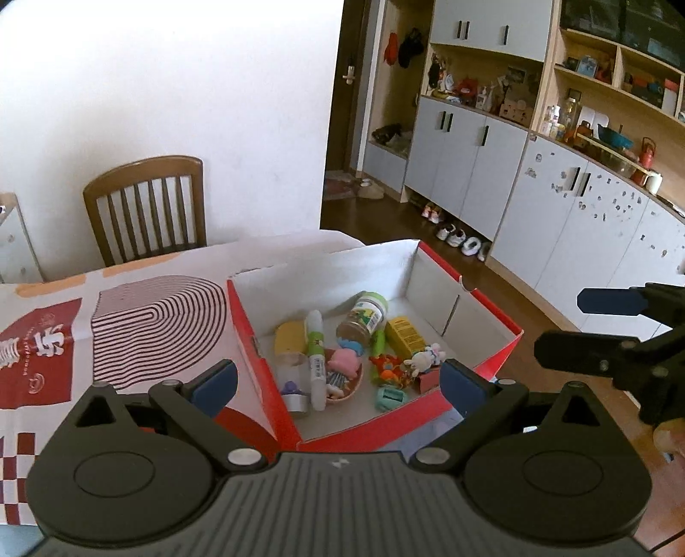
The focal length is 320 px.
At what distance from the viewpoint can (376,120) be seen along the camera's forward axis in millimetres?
2834

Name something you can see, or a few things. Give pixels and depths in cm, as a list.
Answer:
- red box (263, 369): 26.5 cm
- yellow packet (406, 336): 41.4 cm
- patterned tablecloth (129, 317): 39.8 cm
- white tube (316, 360): 35.7 cm
- jar (363, 317): 41.7 cm

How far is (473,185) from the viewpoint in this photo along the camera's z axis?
202.2 centimetres

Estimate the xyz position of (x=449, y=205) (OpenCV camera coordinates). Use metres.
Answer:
(0.840, -0.609, 2.275)

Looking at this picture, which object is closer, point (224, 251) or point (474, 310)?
point (474, 310)

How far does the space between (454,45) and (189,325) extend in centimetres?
242.4

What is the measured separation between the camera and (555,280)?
5.316 feet

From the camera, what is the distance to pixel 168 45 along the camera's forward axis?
726mm

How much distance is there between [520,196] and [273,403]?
1979 millimetres

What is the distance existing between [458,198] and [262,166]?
5.050 ft

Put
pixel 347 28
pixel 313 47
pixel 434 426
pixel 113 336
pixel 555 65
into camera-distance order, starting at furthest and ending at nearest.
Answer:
1. pixel 347 28
2. pixel 555 65
3. pixel 313 47
4. pixel 113 336
5. pixel 434 426

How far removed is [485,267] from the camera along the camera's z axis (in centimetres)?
208.1

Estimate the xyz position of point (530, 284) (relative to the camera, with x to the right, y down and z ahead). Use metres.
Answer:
(1.226, -0.008, 1.792)

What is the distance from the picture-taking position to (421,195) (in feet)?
8.718

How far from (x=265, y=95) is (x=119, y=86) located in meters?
0.548

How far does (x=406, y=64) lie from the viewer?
246.0cm

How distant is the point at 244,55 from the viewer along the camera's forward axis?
88.1 centimetres

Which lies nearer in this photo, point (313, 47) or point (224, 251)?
point (224, 251)
